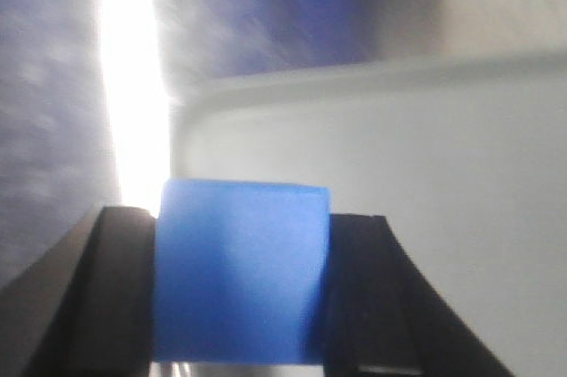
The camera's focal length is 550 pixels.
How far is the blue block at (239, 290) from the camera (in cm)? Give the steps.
True size: about 3.3 cm
Endpoints: (236, 362), (245, 182)
Size in pixels = sqrt((245 - 236)^2 + (362 - 182)^2) = 180 px
Distance from the camera = focal length * true size / size in pixels = 550 * 3.3 / 180 = 10.1 cm
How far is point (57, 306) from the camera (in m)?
0.078
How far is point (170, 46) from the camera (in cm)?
28.2
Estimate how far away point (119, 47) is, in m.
0.278
